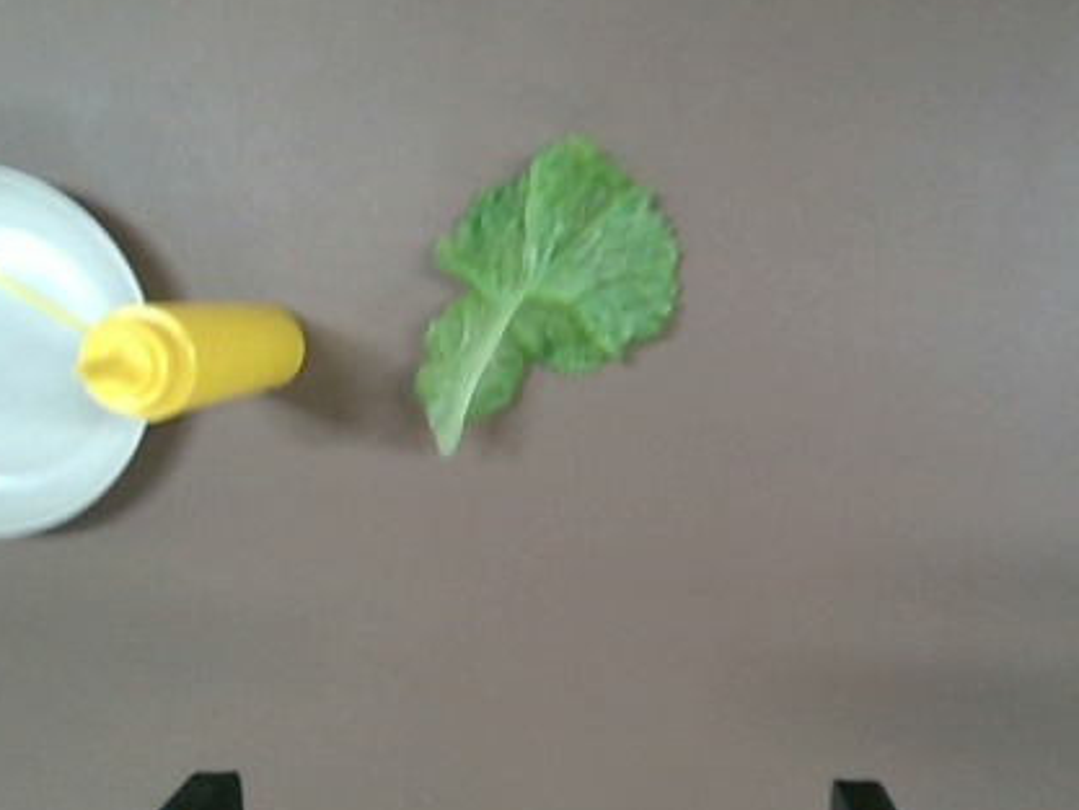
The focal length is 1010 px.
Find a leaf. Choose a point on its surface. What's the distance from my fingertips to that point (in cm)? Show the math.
Where the fingertips would meet: at (546, 803), depth: about 16.4 cm
Leaf: at (562, 254), depth: about 52.2 cm
Ahead = object depth - fingertip depth = 52.2 - 16.4 = 35.8 cm
Right of the fingertips: about -1.5 cm
Down from the fingertips: about -15.6 cm
Total distance = sqrt(ahead^2 + right^2 + down^2) = sqrt(35.8^2 + (-1.5)^2 + (-15.6)^2) = 39.1 cm
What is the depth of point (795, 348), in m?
0.539
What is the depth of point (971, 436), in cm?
54.1
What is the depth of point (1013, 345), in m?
0.534
